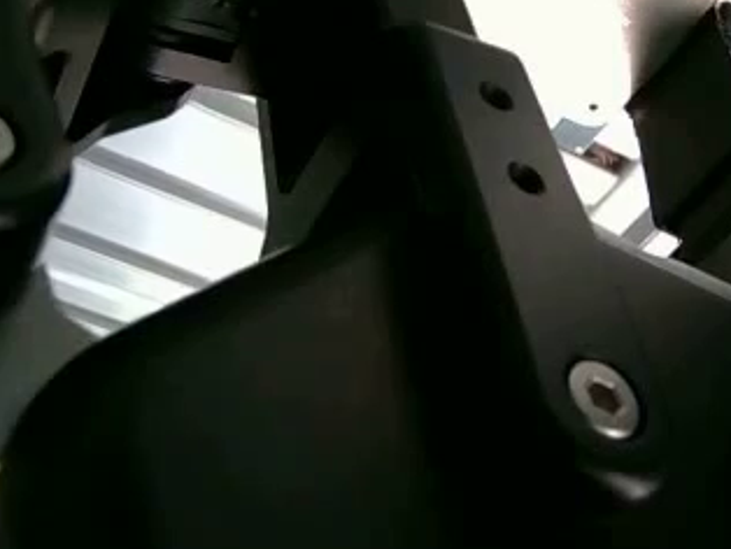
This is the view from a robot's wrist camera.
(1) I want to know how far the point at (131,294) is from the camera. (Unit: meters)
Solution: 0.344 m.
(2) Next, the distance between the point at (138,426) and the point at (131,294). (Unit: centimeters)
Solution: 28.7 cm.
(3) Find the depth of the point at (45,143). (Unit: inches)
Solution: 2.8 in.
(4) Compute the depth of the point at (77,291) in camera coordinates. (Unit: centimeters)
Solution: 34.6 cm.
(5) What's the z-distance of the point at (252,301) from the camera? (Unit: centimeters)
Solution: 7.5 cm.
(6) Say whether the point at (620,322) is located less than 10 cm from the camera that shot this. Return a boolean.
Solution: True
